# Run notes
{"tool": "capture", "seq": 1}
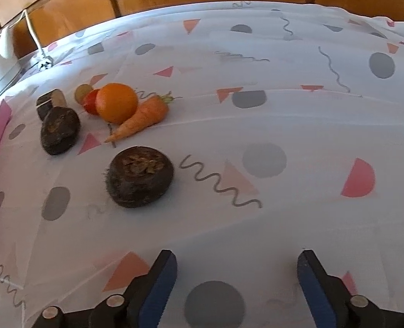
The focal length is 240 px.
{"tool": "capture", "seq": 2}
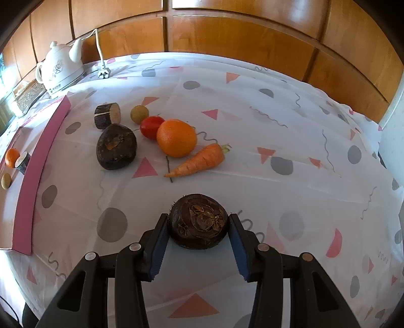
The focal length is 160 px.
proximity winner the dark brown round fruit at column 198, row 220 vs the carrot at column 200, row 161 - The dark brown round fruit.
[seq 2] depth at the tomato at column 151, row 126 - 6.3 inches.
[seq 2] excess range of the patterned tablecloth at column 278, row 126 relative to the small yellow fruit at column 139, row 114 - 1.2 inches.
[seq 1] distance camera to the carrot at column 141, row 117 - 7.7 inches.
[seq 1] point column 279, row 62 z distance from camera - 9.9 inches.
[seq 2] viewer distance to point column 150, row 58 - 12.4 inches.
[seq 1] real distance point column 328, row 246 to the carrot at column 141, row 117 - 6.7 inches.
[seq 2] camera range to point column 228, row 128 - 7.6 inches.
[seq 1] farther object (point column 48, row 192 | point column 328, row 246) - Point column 48, row 192.
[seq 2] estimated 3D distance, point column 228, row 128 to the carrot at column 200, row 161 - 3.1 inches.
